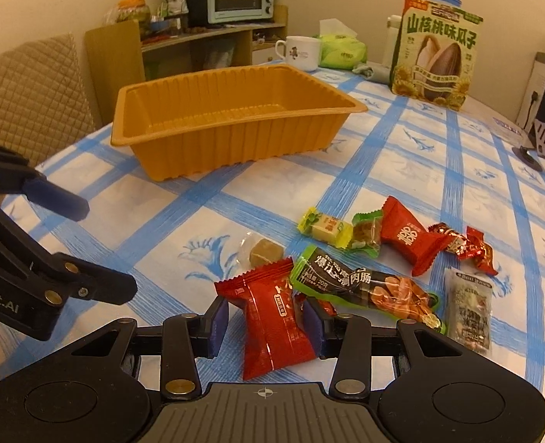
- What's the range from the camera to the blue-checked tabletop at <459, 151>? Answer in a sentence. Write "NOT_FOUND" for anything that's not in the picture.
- The depth of the blue-checked tabletop at <459, 151> is 0.389 meters.
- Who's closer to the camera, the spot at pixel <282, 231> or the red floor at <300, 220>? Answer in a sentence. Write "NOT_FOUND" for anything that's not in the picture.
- NOT_FOUND
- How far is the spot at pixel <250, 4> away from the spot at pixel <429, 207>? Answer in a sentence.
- A string stretched from the spot at pixel <250, 4> to the spot at pixel <429, 207> would measure 1.359 meters.
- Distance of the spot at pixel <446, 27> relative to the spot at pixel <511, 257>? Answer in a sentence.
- Taking depth into account, the spot at pixel <511, 257> and the spot at pixel <446, 27> are 0.498 meters apart.
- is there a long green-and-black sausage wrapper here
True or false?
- True
